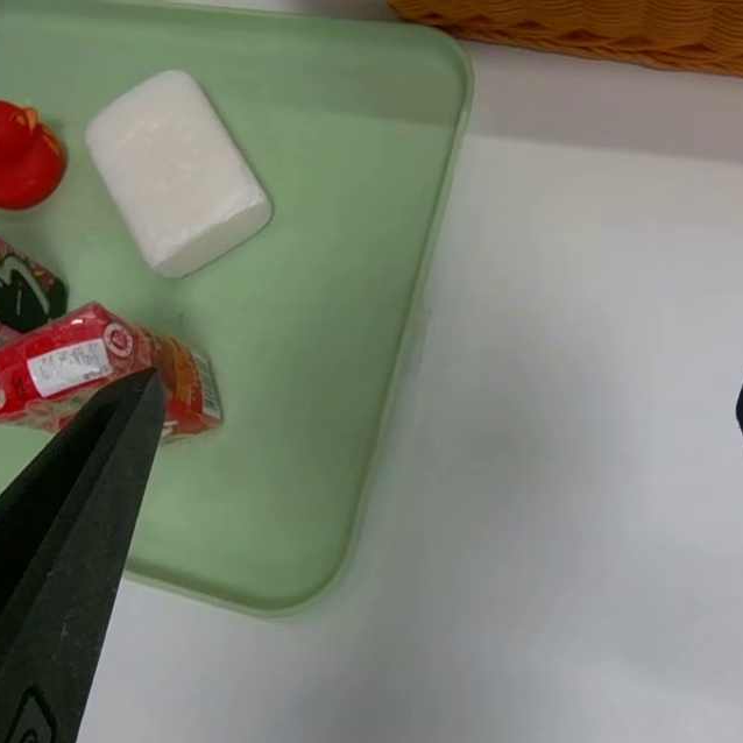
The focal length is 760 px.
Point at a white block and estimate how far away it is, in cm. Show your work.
Location: (168, 158)
Edge pixels: (124, 94), (222, 254)
Size in the image = √((222 - 124)² + (254 - 94)²) = 188 px
Physical size ≈ 8.8 cm
Depth = focal length × physical size / size in the image = 760 × 8.8 / 188 = 35.6 cm
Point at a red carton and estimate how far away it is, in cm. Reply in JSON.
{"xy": [90, 347], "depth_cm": 24.4}
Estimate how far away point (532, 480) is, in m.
0.301
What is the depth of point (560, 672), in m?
0.283
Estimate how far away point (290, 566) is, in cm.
31.1
